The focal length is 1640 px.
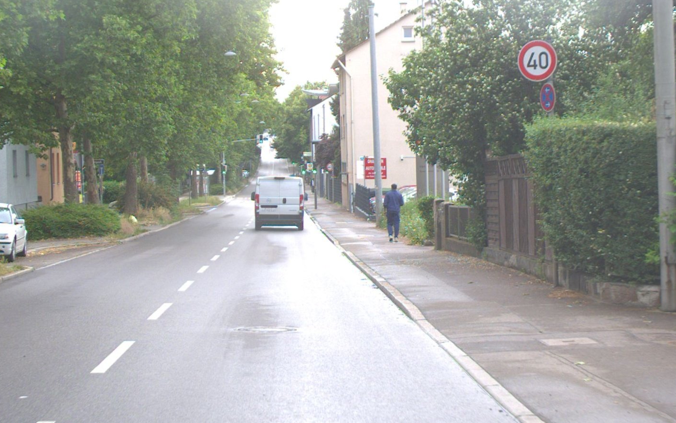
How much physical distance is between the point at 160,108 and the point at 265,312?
3990 centimetres

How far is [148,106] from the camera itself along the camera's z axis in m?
60.0

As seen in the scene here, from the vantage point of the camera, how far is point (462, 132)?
3353 centimetres

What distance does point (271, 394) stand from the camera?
13.0m

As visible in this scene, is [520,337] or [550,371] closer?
[550,371]

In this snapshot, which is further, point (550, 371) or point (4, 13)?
point (4, 13)

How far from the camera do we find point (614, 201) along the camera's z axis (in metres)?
20.4

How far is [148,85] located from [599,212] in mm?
38114

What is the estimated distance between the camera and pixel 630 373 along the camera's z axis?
13.8 m

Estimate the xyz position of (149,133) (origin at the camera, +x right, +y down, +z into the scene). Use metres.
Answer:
(-7.99, -3.28, 69.16)

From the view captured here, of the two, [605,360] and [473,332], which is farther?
[473,332]

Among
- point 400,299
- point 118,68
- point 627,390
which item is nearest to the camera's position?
point 627,390

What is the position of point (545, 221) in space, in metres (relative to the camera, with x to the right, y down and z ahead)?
(3.48, 0.16, 27.58)

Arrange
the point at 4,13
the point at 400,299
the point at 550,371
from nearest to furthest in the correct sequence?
1. the point at 550,371
2. the point at 400,299
3. the point at 4,13

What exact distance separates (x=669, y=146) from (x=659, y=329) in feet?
8.99

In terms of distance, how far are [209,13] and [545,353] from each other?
50009 millimetres

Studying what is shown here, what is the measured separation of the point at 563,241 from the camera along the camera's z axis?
2337 centimetres

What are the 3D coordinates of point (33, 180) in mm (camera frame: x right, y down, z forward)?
(-13655, -1381, 73037)

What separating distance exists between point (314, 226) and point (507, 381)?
178 feet

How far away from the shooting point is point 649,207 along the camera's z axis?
65.0ft

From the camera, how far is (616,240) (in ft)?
67.1

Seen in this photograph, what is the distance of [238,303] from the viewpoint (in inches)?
925

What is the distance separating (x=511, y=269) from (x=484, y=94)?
4291 mm
